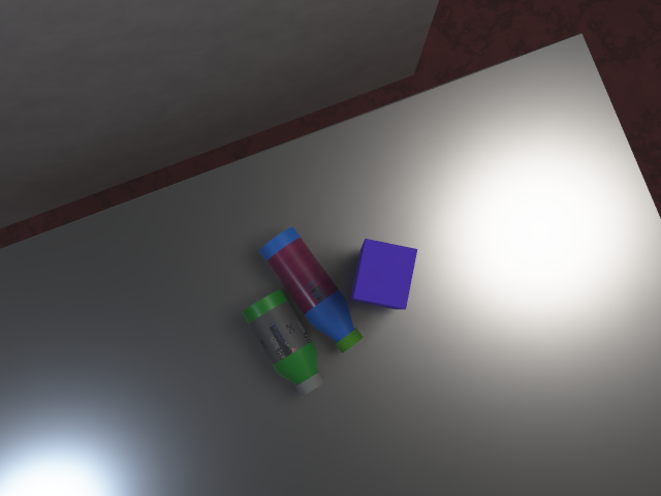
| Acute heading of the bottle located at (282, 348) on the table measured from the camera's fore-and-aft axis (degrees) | 27 |
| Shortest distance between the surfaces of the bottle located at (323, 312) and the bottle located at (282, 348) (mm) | 4 |
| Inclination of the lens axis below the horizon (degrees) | 85 |
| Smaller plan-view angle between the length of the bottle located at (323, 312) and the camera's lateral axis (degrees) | 54 |
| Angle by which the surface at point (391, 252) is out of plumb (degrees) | 90 |
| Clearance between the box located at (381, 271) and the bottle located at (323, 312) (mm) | 4 |
